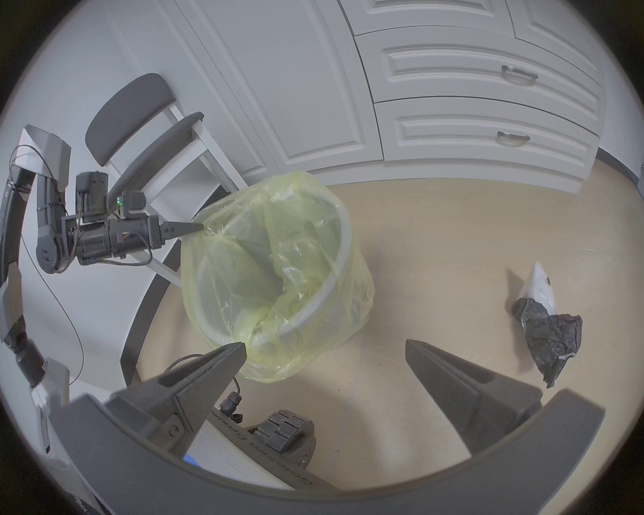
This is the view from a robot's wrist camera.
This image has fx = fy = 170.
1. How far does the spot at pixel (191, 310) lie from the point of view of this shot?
17.4 cm or so.
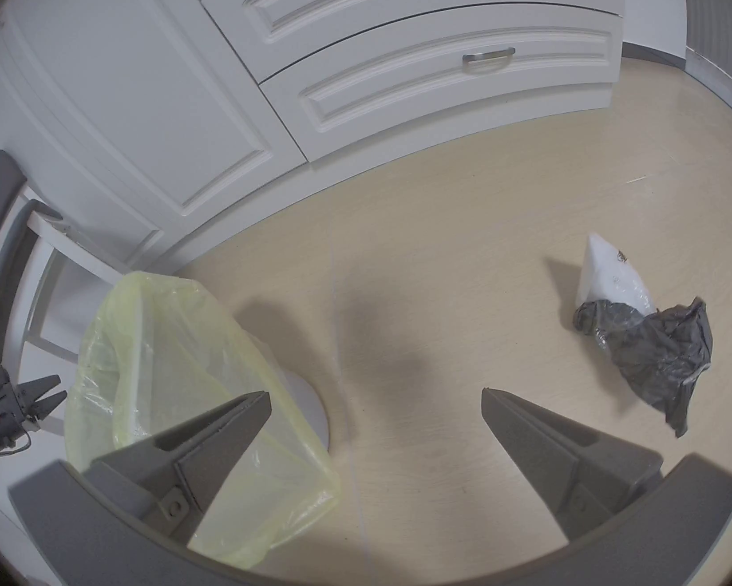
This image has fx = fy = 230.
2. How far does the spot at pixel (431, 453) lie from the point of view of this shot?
22.2 cm or so.
